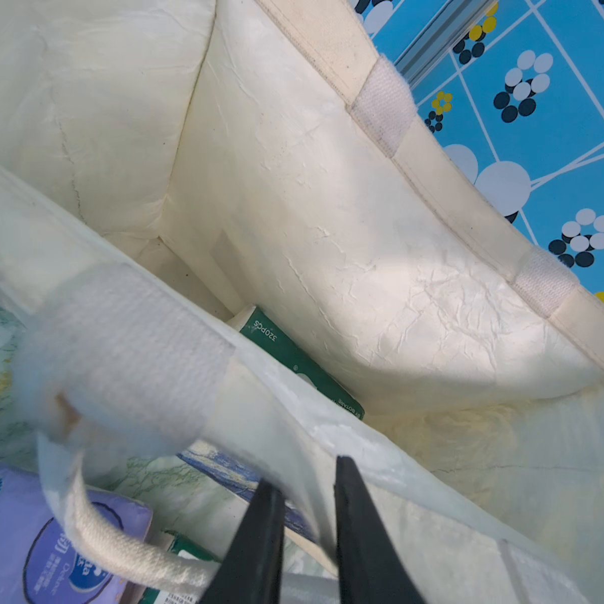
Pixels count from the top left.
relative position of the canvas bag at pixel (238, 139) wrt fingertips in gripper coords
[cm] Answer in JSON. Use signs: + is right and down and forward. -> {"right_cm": -3.8, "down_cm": -6.9, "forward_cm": 15.0}
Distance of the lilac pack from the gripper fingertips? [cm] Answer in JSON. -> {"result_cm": 19.2}
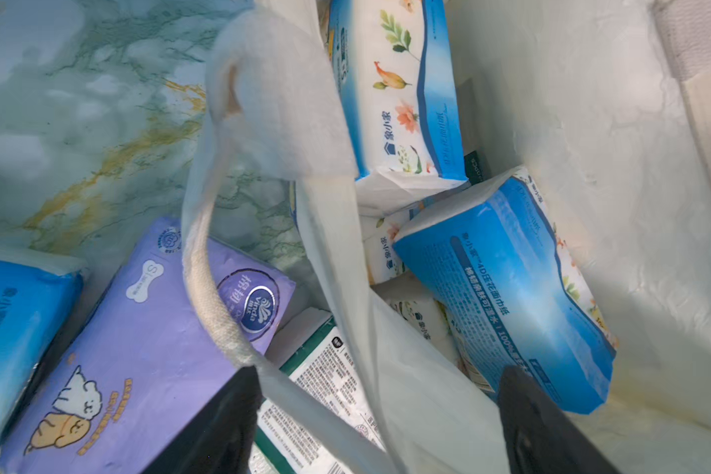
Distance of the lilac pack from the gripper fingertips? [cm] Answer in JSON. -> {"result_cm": 15.8}
